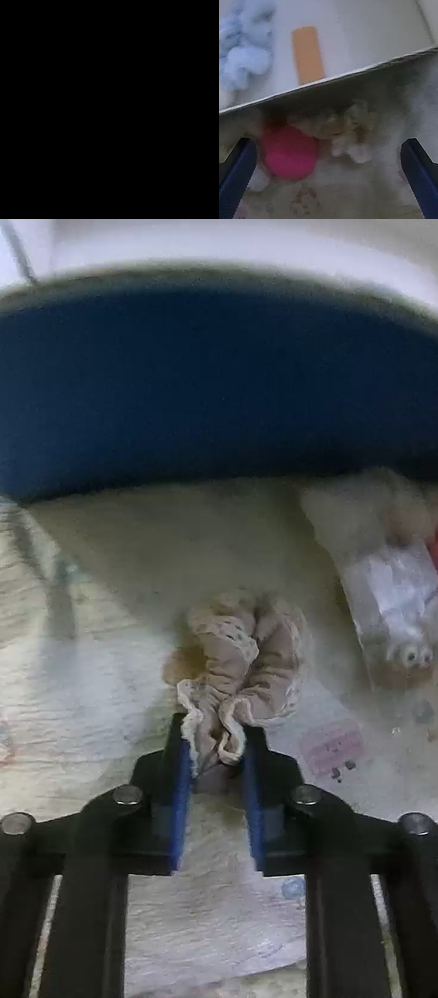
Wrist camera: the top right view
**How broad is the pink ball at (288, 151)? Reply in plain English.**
The true width of the pink ball at (288, 151) is 51 mm.

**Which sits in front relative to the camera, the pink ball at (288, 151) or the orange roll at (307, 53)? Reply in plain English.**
From the camera's viewpoint, the closer of the pink ball at (288, 151) and the orange roll at (307, 53) is the pink ball.

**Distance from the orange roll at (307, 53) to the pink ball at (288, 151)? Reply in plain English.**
The distance of the pink ball at (288, 151) from the orange roll at (307, 53) is about 86 mm.

